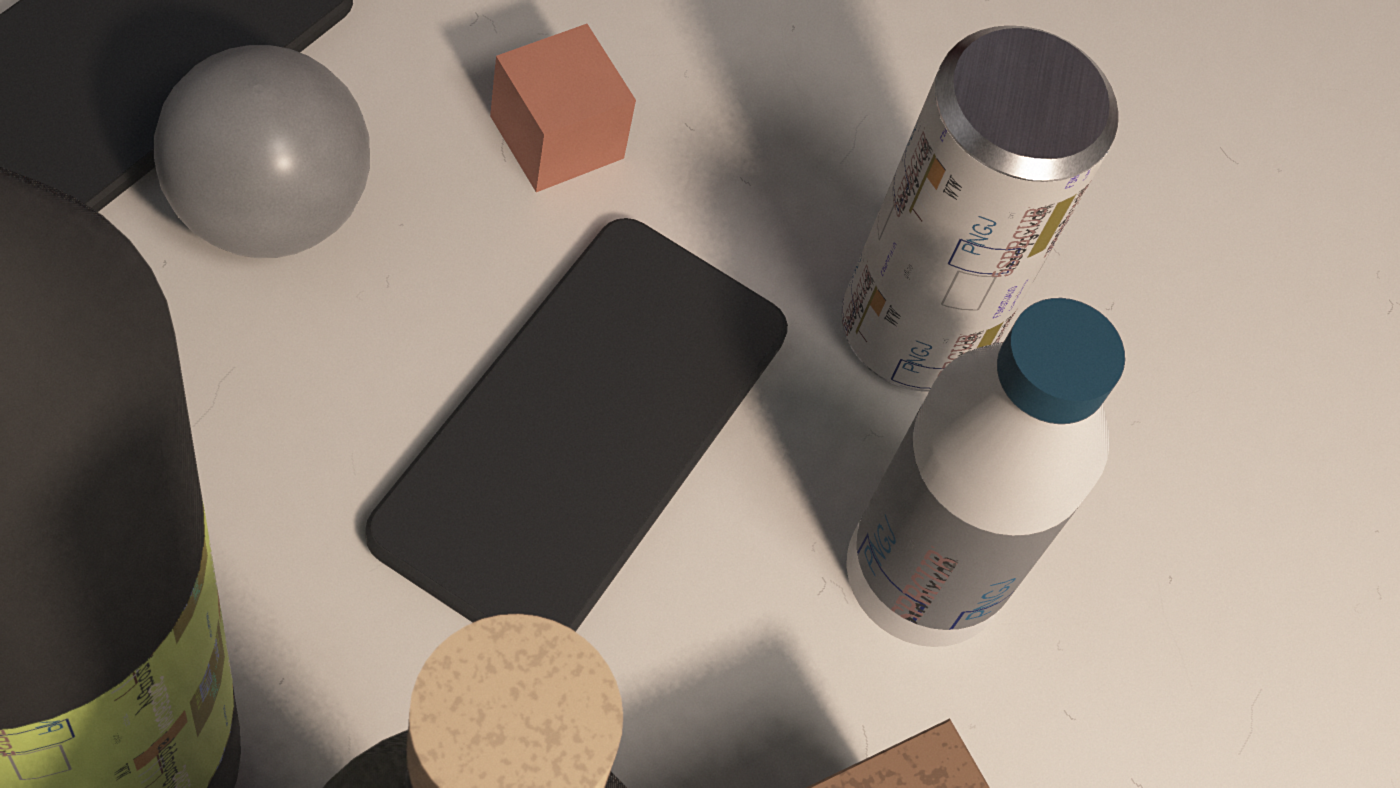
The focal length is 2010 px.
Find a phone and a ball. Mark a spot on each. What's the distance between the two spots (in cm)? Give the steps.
Phone: pixel (578, 432), depth ≈ 63.2 cm
Ball: pixel (262, 151), depth ≈ 60.1 cm
Difference in the image plane ≈ 12.5 cm
Depth difference = 63.2 - 60.1 = 3.1 cm
Distance = √(difference in the image plane² + depth difference²) = √(12.5² + 3.1²) = 12.9 cm
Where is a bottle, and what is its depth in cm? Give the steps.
Position in the image: (987, 475)
Opposite edges: (916, 415), (1064, 524)
Size in pixels = √((1064 - 916)² + (524 - 415)²) = 184 px
Real size ≈ 5.0 cm
Distance from the camera = focal length · real size / size in pixels = 2010 · 5.0 / 184 = 54.6 cm
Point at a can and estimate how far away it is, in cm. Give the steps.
Position in the image: (977, 200)
Opposite edges: (898, 167), (1050, 251)
Size in pixels = √((1050 - 898)² + (251 - 167)²) = 174 px
Real size ≈ 5.1 cm
Distance from the camera = focal length · real size / size in pixels = 2010 · 5.1 / 174 = 58.9 cm
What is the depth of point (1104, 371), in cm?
50.8
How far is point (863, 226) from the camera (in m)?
0.695
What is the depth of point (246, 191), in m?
0.603
